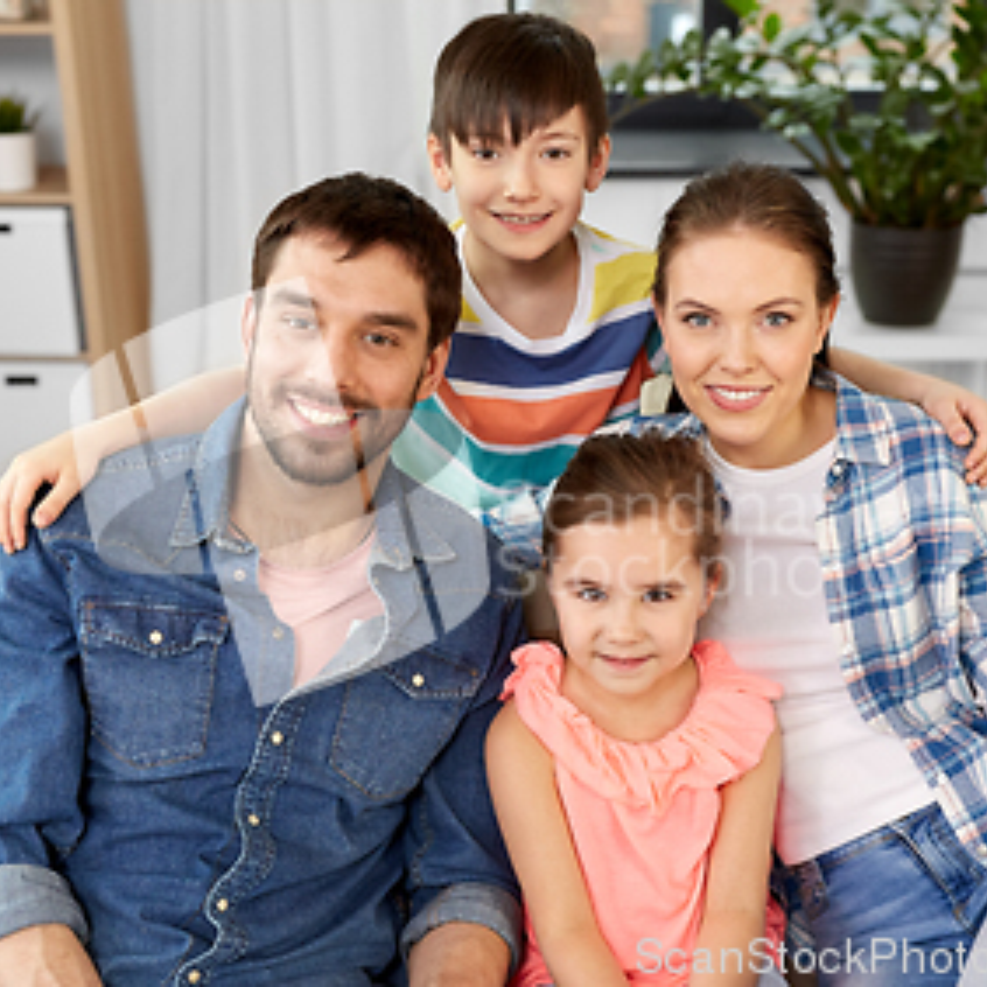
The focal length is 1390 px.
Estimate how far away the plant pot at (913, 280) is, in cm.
273.4
